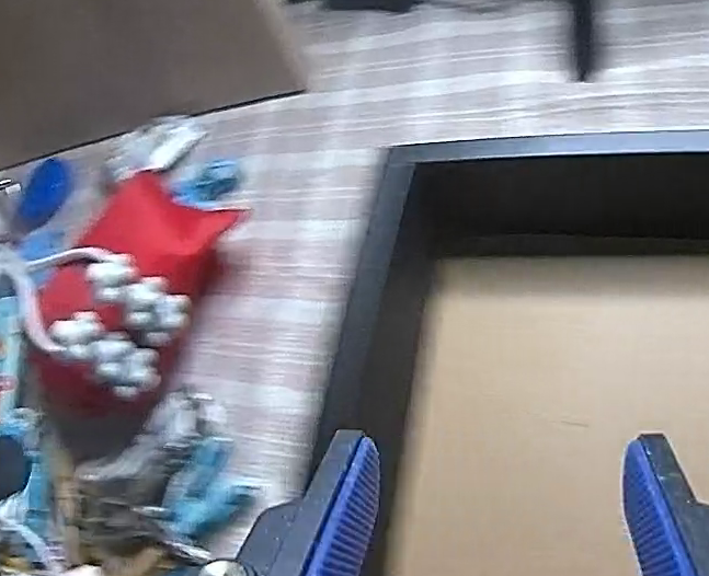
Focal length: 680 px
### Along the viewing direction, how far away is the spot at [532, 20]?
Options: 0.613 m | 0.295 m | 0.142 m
0.295 m

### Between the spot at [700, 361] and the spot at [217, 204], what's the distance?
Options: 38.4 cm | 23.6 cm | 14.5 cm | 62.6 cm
23.6 cm

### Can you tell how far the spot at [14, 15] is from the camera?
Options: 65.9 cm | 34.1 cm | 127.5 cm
34.1 cm

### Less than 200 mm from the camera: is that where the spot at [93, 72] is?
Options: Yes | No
No

